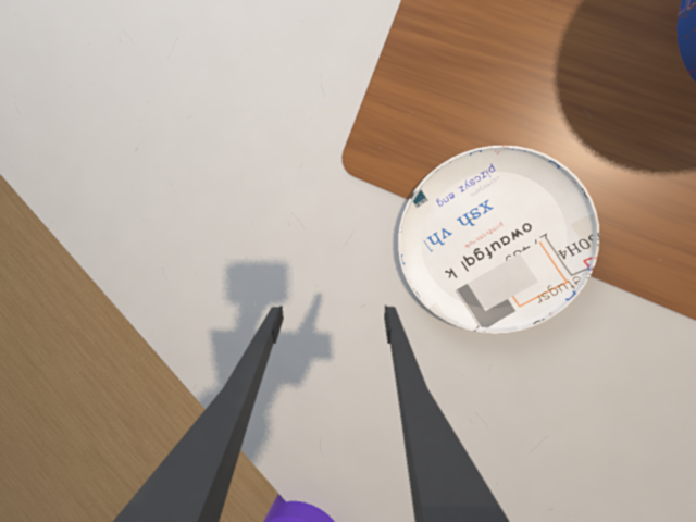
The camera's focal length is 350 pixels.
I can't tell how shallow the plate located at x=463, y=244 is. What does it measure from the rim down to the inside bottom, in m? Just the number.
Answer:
0.01
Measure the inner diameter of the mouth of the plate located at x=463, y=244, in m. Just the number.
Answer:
0.14
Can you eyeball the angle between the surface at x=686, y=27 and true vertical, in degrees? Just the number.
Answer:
3
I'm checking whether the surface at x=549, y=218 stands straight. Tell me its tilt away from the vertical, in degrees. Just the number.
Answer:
90
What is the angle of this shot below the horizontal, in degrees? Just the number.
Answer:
74
